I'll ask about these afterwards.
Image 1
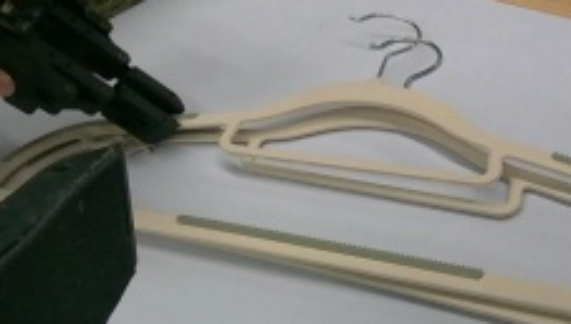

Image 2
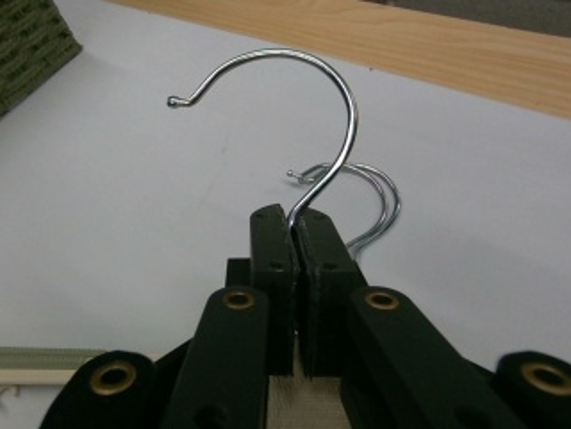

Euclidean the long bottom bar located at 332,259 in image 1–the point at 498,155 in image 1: 11 cm
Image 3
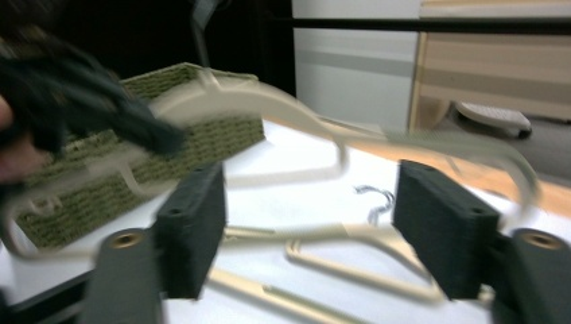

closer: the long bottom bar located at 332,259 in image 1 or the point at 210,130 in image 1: The long bottom bar located at 332,259 in image 1
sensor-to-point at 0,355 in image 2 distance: 17 cm
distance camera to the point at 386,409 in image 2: 6 cm
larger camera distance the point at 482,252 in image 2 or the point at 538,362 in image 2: The point at 482,252 in image 2
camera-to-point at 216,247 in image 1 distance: 28 cm
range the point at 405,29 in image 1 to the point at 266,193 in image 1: 18 cm
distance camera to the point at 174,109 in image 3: 18 cm
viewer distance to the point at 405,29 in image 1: 40 cm
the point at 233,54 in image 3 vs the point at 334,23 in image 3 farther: The point at 233,54 in image 3
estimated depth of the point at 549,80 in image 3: 110 cm
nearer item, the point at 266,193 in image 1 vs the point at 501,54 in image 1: The point at 266,193 in image 1
